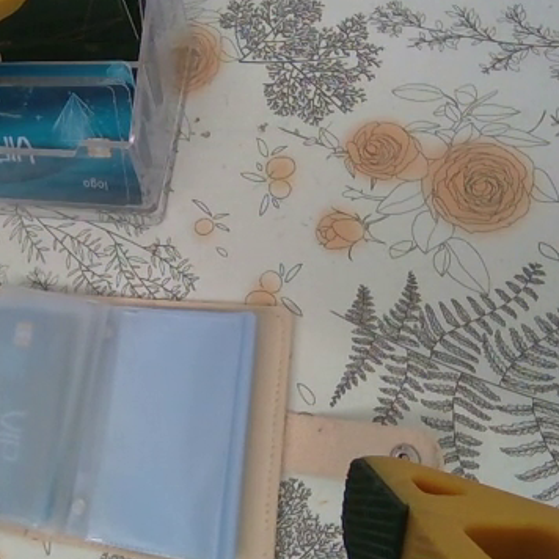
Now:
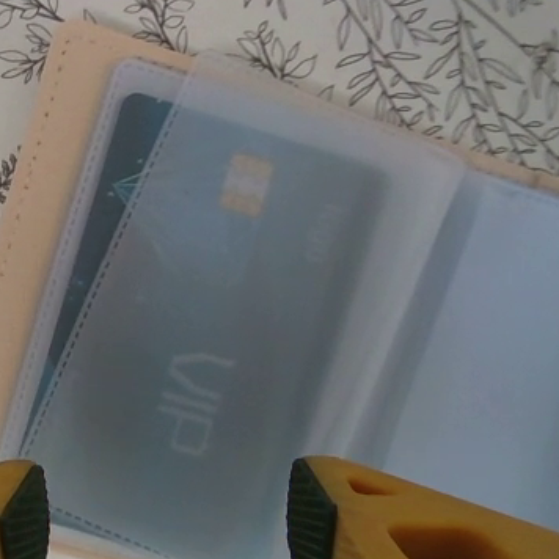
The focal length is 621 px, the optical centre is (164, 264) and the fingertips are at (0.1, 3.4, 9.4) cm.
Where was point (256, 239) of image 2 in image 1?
[28, 356]
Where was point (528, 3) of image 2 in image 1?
[143, 229]
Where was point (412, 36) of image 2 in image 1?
[97, 256]
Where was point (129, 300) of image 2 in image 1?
out of view
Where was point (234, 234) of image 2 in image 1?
[20, 356]
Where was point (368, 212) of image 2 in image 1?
[75, 334]
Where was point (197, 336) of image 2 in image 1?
[9, 404]
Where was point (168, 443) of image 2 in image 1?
[1, 456]
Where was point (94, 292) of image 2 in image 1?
out of view
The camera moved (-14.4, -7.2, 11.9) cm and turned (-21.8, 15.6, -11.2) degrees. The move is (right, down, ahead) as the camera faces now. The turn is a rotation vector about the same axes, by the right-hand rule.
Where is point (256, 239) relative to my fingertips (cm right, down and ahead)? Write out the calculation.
In image 1: (28, 356)
Lens distortion: small
Without the rotation = (28, 356) rotated by (21.8, -15.6, 11.2) degrees = (-166, 62)
Disparity in x = -166 − 256 = -422 px
Pixels from centre = -166 − 164 = -330 px
Depth = (focal length × move right − pixels from centre × move ahead) / disparity = (621 × (-14.4) − (-330) × 11.9) / (-422) = (-8942.4 − (-3927)) / (-422) = -5015.4 / (-422) = 11.9 cm
Right of the camera = (x − centre x) × depth / focal length = (256 − 164) × 11.9 / 621 = 1.8 cm
Down from the camera = (y − centre y) × depth / focal length = (239 − 264) × 11.9 / 621 = -0.5 cm
Offset = (right, down, depth) − fingertips = (1.8, -0.5, 11.9) − (0.1, 3.4, 9.4) = (1.7, -3.9, 2.5) cm
Between the fingers? no
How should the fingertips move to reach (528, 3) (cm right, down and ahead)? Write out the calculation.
In image 1: (143, 229)
Lens distortion: small
Without the rotation = (143, 229) rotated by (21.8, -15.6, 11.2) degrees = (-11, -57)
Disparity in x = -11 − 528 = -539 px
Pixels from centre = -11 − 164 = -175 px
Depth = (focal length × move right − pixels from centre × move ahead) / disparity = (621 × (-14.4) − (-175) × 11.9) / (-539) = (-8942.4 − (-2082.5)) / (-539) = -6859.9 / (-539) = 12.7 cm
Right of the camera = (x − centre x) × depth / focal length = (528 − 164) × 12.7 / 621 = 7.4 cm
Down from the camera = (y − centre y) × depth / focal length = (3 − 264) × 12.7 / 621 = -5.3 cm
Offset = (right, down, depth) − fingertips = (7.4, -5.3, 12.7) − (0.1, 3.4, 9.4) = (7.3, -8.7, 3.3) cm
Between the fingers? no
